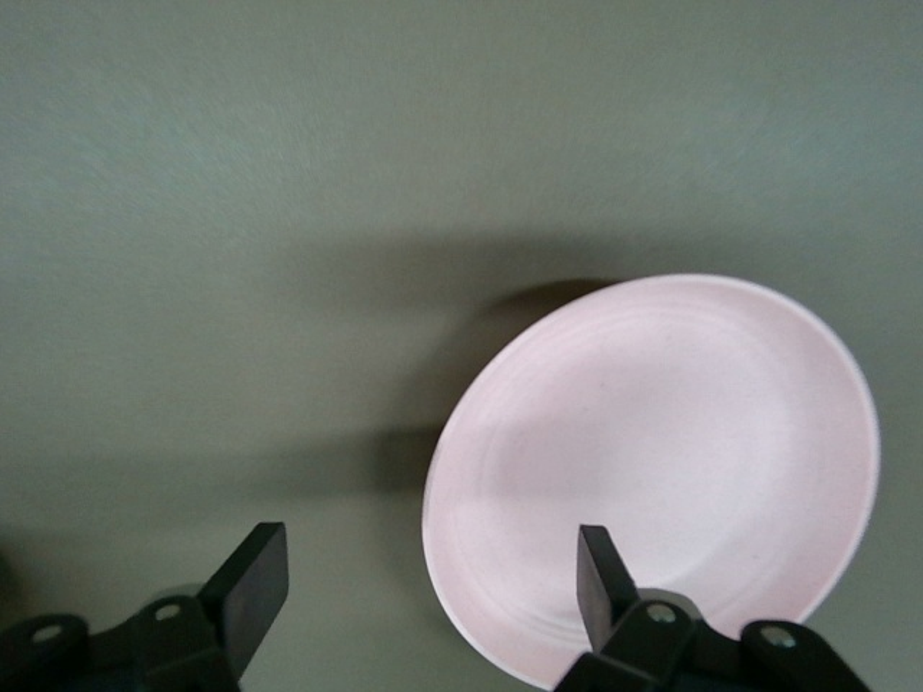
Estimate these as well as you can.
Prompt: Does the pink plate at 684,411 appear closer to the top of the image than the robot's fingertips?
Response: yes

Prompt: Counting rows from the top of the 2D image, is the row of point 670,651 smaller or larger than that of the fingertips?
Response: larger

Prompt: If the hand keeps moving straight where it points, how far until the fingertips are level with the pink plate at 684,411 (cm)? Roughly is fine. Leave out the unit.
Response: 9

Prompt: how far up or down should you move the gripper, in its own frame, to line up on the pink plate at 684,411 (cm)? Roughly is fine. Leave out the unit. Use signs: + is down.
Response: -3

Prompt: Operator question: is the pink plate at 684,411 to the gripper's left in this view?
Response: no

